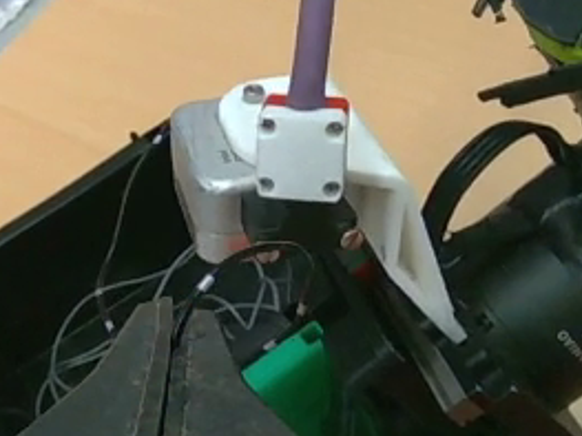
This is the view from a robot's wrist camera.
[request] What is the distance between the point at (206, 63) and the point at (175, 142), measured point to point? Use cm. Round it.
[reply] 30cm
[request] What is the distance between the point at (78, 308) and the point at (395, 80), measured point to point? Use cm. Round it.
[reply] 20cm
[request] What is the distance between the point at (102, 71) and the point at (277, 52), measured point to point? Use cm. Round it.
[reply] 11cm
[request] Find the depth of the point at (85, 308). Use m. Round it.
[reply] 0.40m
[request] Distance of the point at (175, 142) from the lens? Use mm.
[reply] 210mm
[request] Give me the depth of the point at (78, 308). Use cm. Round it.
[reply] 40cm
